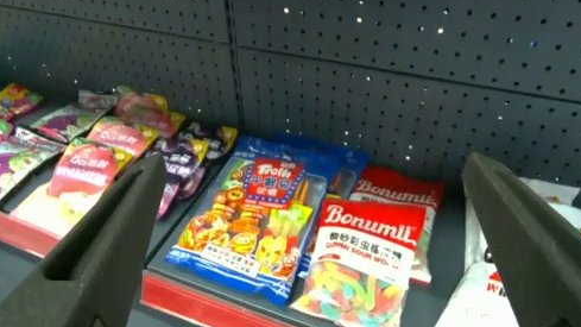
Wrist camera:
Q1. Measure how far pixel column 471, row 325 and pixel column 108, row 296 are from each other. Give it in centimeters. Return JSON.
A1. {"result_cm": 42.2}

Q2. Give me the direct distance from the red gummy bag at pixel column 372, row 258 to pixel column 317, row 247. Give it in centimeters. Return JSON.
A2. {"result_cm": 6.5}

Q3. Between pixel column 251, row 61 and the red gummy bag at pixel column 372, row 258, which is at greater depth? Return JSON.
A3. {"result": "pixel column 251, row 61"}

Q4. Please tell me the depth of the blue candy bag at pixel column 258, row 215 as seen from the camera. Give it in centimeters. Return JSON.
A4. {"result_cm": 50.1}

